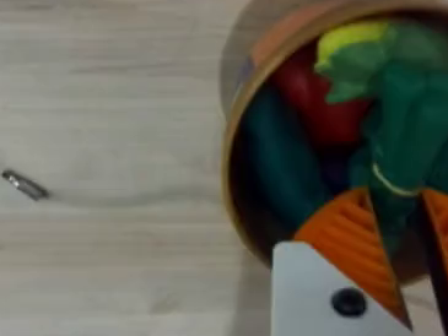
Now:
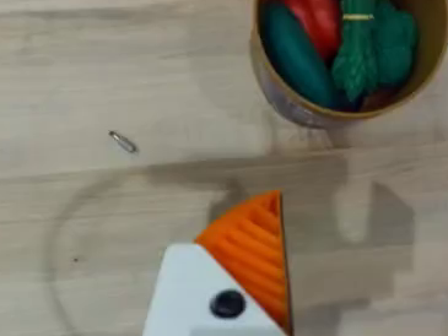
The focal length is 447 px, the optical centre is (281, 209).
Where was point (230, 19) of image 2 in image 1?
[210, 148]
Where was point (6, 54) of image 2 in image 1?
out of view
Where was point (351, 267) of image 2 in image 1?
out of view
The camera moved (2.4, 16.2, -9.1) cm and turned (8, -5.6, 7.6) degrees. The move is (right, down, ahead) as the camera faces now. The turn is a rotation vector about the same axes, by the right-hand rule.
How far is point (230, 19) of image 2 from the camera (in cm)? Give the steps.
Same point in image 1: (210, 148)
Lens distortion: small
Corrected for the turn = (210, 148) rotated by (-8, 5.6, -7.6) degrees = (251, 218)
Disparity in y = 218 - 19 = 199 px
Pixels from centre = 218 - 209 = 9 px
Depth = (focal length * move down - pixels from centre * move ahead) / disparity = (447 * 16.2 - 9 * (-9.1)) / 199 = (7241.4 - (-81.9)) / 199 = 7323.3 / 199 = 36.8 cm
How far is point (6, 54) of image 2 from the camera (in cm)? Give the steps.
Same point in image 1: out of view, so can't triangulate
Depth by eye ~ 36.0 cm
